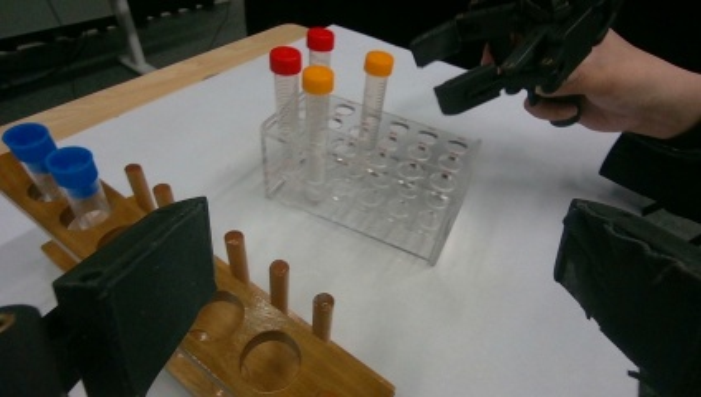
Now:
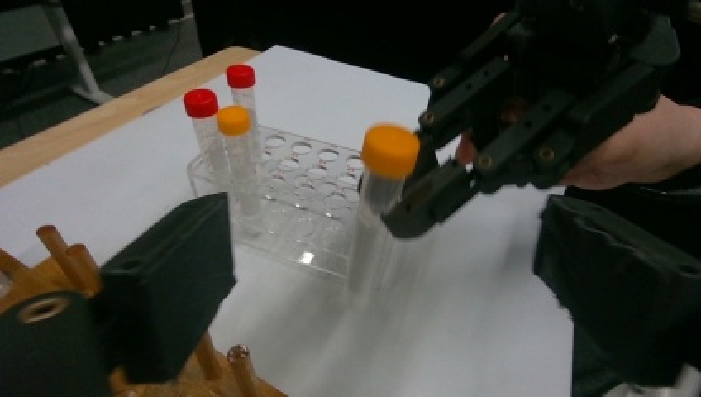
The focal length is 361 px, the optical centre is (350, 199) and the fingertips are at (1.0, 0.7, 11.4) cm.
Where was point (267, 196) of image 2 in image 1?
[338, 160]
